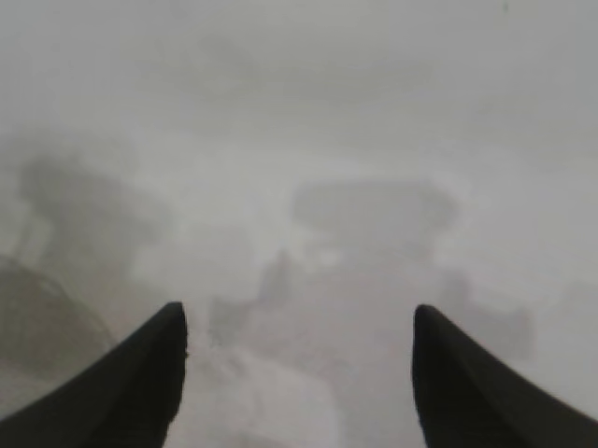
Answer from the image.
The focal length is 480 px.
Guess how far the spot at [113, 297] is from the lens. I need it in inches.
Maybe 11.2 in.
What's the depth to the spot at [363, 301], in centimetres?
Close to 26.2 cm.
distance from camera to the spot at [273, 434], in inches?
About 10.3 in from the camera.
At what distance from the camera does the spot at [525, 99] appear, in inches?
Somewhere near 10.3 in.
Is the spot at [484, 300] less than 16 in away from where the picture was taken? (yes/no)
Yes
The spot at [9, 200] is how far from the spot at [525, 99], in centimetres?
Somewhere around 31.2 cm.
